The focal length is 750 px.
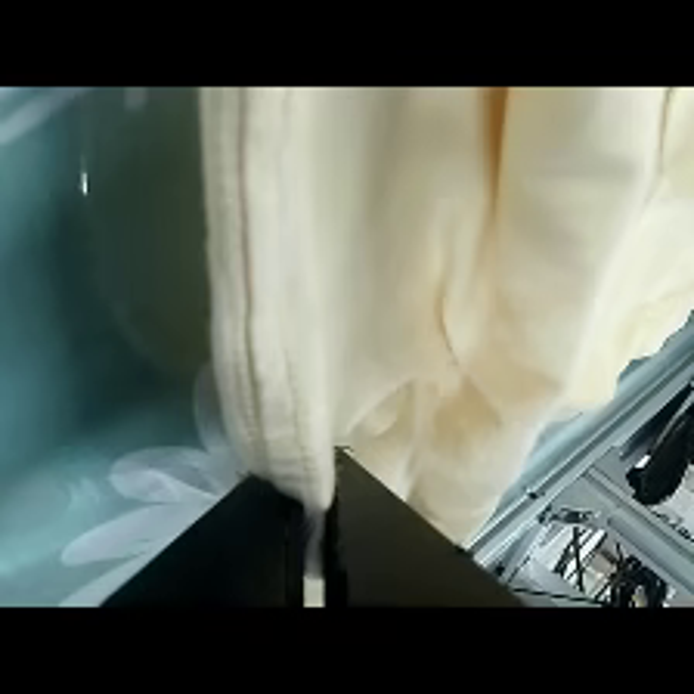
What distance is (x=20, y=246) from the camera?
0.324ft

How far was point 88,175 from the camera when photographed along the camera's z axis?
99 mm

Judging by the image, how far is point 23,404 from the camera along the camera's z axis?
115 mm

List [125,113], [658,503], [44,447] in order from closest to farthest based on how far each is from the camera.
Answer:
[125,113] → [44,447] → [658,503]

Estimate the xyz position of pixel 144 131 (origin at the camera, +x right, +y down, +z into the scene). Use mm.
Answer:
(-24, -31, 100)

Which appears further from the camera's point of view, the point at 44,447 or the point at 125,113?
the point at 44,447

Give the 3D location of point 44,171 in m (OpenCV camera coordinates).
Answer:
(-0.035, -0.024, 0.095)

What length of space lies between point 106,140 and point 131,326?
0.032 metres

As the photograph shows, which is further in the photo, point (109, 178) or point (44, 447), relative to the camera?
point (44, 447)

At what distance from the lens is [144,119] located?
0.324 ft

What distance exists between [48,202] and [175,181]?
0.019 meters

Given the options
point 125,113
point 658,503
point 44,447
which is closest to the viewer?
point 125,113

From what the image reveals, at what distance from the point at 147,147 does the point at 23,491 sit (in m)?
0.064

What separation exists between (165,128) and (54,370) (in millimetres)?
41

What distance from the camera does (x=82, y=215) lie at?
0.334 feet

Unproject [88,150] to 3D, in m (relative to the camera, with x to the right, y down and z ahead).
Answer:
(-0.031, -0.027, 0.097)

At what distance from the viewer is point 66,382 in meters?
0.118

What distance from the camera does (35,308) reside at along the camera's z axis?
0.106m

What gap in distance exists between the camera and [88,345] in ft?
0.382

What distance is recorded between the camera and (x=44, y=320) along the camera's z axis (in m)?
0.108

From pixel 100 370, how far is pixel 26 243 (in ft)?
0.093
